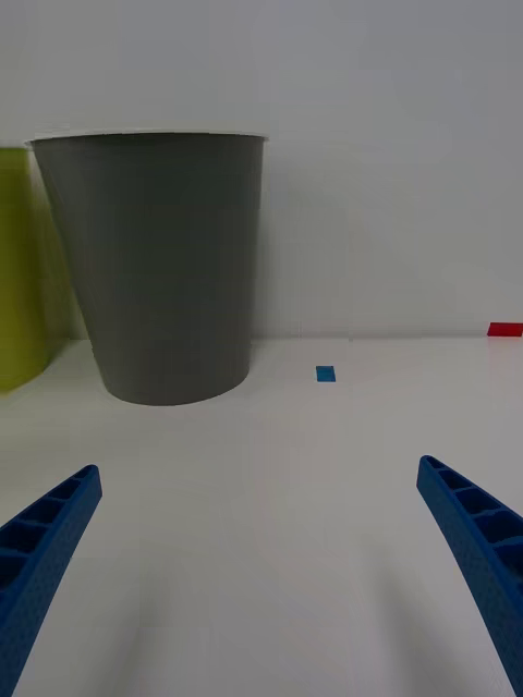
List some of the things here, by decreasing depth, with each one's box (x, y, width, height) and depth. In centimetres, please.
blue square sticker: [316, 366, 20, 16], 45.6 cm
gray paper cup: [32, 133, 233, 272], 32.8 cm

